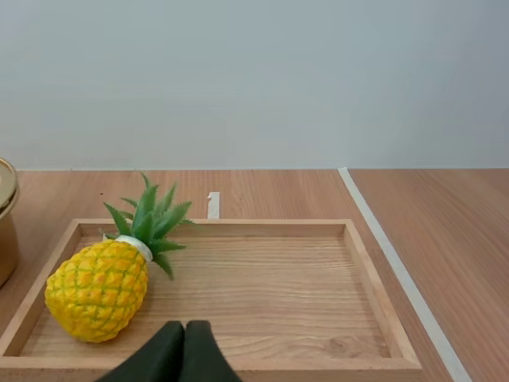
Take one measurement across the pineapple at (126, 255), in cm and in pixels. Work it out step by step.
True size ≈ 13.1 cm
Edge pixels: (69, 332), (174, 193)
Size in the image = √((174 - 69)² + (332 - 193)²) = 174 px
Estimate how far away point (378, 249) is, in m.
0.350
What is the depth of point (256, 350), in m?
0.248
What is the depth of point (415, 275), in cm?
32.2
